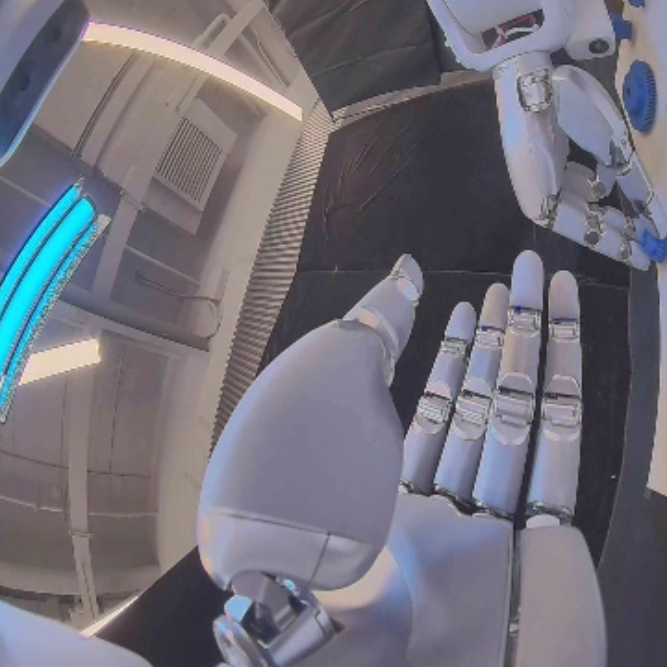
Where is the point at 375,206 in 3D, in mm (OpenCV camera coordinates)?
(131, -344, 798)

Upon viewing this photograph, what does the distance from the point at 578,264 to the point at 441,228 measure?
0.374 m

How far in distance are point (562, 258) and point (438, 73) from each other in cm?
76.0

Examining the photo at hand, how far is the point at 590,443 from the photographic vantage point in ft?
1.034

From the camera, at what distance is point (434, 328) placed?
595 mm

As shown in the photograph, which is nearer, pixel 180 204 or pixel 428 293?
pixel 428 293

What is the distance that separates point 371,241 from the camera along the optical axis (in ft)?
2.553

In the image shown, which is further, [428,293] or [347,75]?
[347,75]

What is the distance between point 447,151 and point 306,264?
597mm

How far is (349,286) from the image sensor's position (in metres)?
0.798

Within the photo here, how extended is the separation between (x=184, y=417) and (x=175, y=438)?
183 mm

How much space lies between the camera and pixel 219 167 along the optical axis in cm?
169.8

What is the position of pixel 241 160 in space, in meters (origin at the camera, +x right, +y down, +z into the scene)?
(-0.692, -0.988, 1.620)

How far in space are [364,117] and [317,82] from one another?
10.12 inches

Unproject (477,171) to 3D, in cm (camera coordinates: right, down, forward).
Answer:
(40.2, -39.0, 59.4)

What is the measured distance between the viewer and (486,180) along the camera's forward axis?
57.1 centimetres

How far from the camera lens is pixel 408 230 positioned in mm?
700

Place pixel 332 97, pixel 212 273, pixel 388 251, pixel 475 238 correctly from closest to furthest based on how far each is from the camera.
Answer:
pixel 475 238 < pixel 388 251 < pixel 332 97 < pixel 212 273

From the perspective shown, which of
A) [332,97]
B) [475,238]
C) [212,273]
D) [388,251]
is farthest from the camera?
[212,273]

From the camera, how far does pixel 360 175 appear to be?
87.7 cm

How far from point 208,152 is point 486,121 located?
1839 millimetres

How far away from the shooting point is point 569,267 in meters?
0.403
